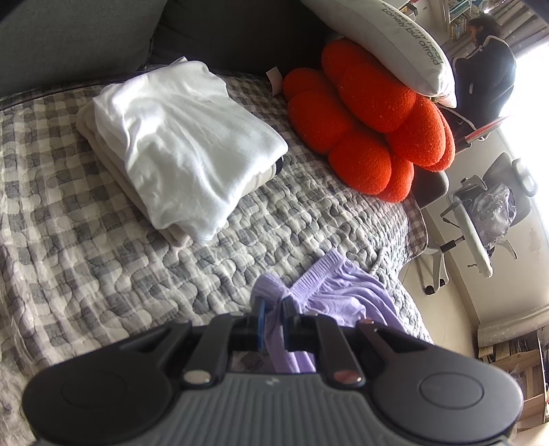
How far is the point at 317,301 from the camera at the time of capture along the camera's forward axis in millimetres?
267

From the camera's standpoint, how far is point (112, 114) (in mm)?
164

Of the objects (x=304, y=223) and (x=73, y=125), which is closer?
(x=73, y=125)

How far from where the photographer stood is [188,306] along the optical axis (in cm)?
20.4

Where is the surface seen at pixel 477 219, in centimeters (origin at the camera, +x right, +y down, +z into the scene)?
(121.3, -13.1, 114.7)

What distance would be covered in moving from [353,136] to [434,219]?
6.187ft

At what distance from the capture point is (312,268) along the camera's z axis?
0.294 m

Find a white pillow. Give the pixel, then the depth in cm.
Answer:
[387,38], 27.4 cm

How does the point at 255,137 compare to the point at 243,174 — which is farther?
the point at 255,137

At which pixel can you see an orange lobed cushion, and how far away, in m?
(369,133), 0.411 m

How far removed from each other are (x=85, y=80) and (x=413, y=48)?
1.563 ft

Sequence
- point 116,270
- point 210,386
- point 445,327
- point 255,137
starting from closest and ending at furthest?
1. point 210,386
2. point 116,270
3. point 255,137
4. point 445,327

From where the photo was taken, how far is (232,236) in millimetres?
267

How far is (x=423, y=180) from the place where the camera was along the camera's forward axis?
1.987 ft

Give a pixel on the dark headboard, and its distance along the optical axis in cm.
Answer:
(219,30), 33.3 cm

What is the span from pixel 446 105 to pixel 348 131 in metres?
0.350

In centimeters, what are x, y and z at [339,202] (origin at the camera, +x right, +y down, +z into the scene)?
(11.4, -6.6, 41.9)

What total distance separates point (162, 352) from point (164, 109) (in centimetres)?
23.4

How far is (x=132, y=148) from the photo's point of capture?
18.0 centimetres

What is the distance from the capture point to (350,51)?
0.359m
